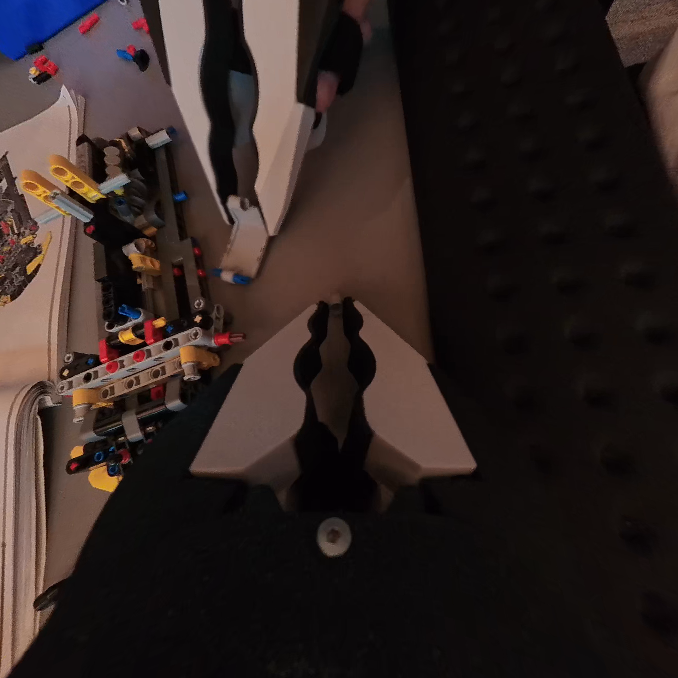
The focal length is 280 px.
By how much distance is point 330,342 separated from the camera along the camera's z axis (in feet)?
0.498

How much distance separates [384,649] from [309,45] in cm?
17.0

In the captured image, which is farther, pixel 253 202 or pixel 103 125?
pixel 103 125

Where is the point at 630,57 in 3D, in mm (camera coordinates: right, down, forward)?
(917, -887, 895)

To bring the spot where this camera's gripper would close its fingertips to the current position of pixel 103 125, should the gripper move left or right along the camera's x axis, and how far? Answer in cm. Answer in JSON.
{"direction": "left", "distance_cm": 19.9}

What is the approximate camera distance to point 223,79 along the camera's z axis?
5.51 inches

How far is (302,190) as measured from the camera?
17.8cm

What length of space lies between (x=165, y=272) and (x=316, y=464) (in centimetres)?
14.5

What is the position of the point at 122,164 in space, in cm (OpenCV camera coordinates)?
(-13.3, -10.7, 17.5)

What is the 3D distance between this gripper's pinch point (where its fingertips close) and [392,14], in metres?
0.202

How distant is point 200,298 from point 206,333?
0.018m

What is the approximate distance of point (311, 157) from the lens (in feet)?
0.600

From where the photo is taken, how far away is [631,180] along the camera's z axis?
11.7 centimetres

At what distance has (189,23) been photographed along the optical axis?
0.122 meters

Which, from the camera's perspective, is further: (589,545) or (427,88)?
(427,88)

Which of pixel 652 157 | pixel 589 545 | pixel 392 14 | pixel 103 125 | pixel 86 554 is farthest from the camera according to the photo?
pixel 103 125

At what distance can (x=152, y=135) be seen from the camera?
0.647 feet

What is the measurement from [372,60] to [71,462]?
295 mm

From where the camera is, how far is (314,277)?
163mm

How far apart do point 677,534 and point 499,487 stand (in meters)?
0.082

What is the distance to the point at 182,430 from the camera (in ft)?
0.240

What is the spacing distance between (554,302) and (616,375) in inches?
1.30

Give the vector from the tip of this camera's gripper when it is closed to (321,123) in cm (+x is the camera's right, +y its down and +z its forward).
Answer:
(-1.0, -11.0, 1.1)

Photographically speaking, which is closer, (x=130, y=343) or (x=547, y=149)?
(x=547, y=149)

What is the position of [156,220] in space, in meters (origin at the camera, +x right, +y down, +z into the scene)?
(-0.116, -0.076, 0.181)

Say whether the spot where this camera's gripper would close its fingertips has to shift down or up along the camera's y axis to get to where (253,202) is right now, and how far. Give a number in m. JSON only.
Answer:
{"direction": "up", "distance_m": 0.072}

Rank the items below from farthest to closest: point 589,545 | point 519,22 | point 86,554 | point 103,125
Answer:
point 103,125 → point 519,22 → point 589,545 → point 86,554
